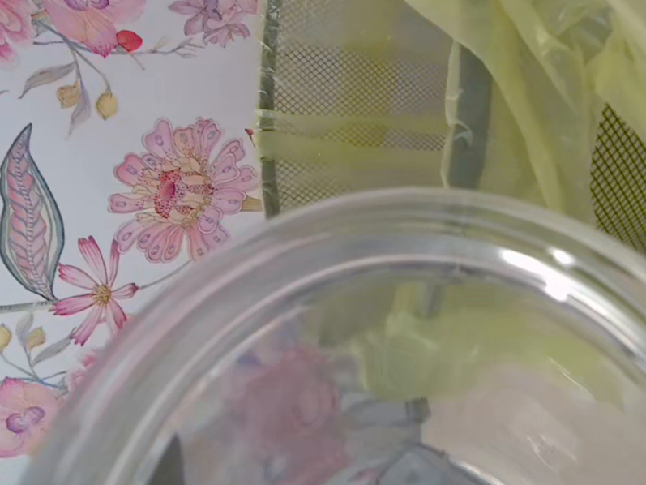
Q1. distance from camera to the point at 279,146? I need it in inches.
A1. ~13.4 inches

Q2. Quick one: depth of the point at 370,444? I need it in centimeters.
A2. ~10.3 centimeters

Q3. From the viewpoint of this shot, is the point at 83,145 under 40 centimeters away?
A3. No

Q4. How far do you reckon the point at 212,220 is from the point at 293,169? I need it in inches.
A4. ~12.4 inches

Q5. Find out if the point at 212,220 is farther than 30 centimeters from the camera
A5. Yes

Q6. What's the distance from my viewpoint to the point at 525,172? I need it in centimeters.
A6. ~15.3 centimeters

